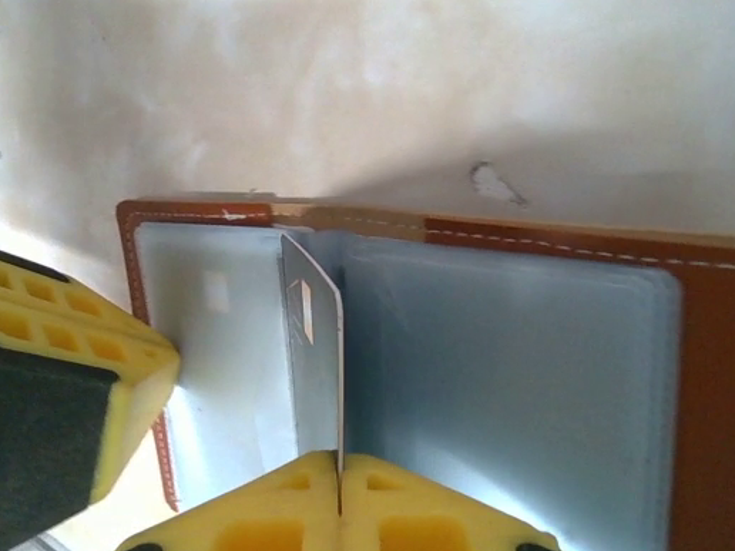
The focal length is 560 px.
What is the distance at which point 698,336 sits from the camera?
0.083m

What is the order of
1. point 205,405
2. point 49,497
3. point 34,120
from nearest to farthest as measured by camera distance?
point 49,497, point 205,405, point 34,120

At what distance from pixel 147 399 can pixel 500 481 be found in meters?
0.086

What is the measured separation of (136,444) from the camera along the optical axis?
0.452ft

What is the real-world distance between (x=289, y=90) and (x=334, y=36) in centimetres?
1.6

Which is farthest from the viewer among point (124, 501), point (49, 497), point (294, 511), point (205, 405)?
point (124, 501)

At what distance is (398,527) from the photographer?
0.071 meters

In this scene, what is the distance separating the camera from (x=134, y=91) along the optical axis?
14.8cm

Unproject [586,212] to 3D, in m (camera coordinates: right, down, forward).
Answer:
(0.038, -0.011, 0.099)

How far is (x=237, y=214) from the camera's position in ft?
0.446

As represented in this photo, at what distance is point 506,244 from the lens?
0.094 m

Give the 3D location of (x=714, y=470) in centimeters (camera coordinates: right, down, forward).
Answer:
(5.2, 2.9, 8.5)

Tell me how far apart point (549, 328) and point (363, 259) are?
0.113 ft

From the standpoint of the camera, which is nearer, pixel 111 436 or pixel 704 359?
pixel 704 359

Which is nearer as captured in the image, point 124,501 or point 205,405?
point 205,405

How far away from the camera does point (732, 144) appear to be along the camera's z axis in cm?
8.6

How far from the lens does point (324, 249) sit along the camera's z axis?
4.22 inches

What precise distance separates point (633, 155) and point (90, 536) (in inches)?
9.83

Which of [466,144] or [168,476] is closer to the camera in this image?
[466,144]

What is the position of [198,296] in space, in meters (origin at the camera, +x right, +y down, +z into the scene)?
(-0.044, 0.006, 0.143)

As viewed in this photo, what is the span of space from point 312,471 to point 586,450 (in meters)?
0.044

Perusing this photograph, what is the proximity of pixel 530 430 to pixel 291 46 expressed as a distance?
0.091m

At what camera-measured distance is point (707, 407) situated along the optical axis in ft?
0.276
